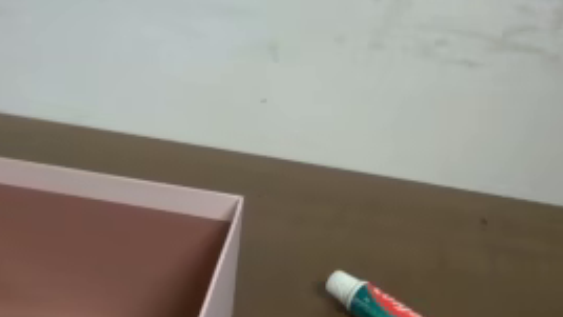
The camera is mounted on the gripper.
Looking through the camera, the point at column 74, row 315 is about 0.383 meters away.
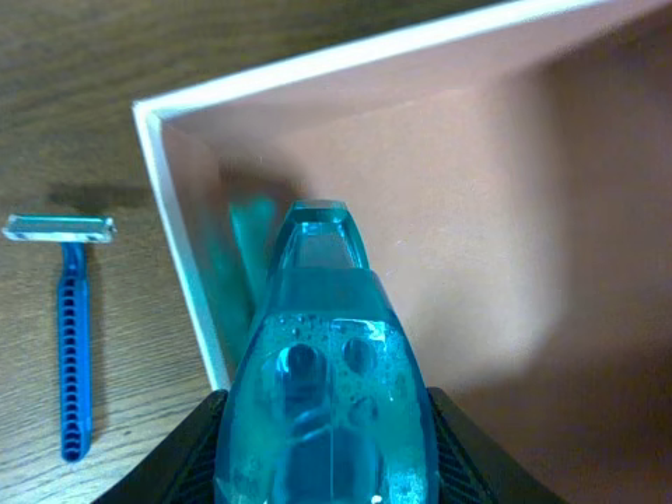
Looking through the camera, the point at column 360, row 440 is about 0.068 meters away.
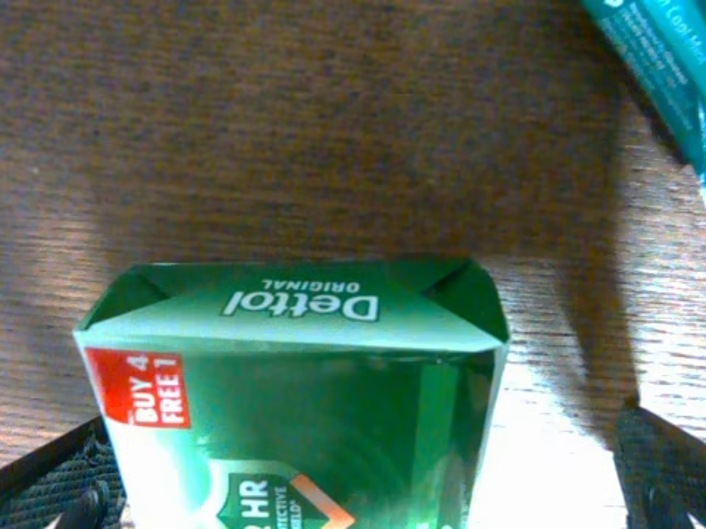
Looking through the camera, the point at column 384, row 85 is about 0.070 meters away.
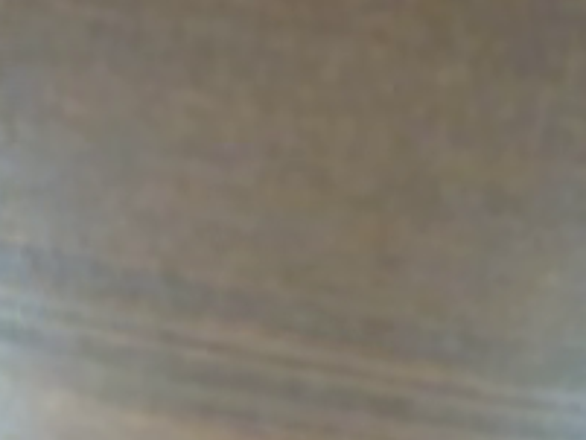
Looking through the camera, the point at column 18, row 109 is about 0.256 meters away.
